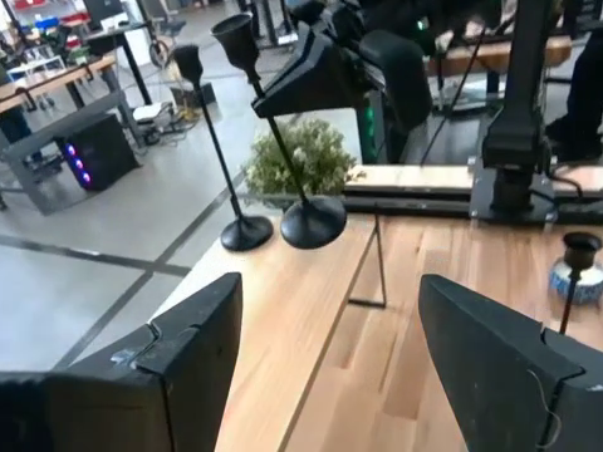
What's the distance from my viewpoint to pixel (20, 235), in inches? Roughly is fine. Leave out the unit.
116
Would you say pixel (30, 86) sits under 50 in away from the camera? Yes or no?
no
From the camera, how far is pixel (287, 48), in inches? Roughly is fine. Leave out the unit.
222
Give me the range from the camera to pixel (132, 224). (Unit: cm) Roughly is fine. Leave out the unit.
275
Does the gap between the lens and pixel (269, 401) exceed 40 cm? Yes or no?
no
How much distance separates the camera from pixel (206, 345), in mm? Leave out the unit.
76
